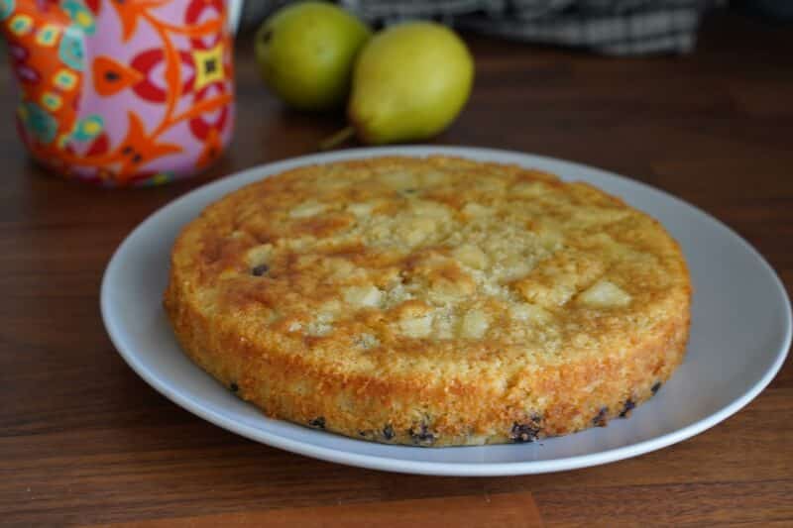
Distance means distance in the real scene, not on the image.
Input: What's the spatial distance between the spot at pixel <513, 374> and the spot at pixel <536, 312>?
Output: roughly 4.2 cm
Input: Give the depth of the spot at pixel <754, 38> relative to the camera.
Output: Depth: 111.6 cm.
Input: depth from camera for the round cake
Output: Approximately 67.2 cm.
